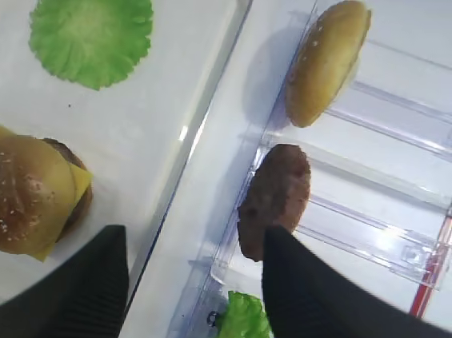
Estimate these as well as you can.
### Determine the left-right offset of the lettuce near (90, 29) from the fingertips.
Left: 9.8 centimeters

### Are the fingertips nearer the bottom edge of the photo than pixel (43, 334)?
No

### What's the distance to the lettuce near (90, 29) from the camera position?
36.5 centimeters

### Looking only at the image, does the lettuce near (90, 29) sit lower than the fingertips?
No

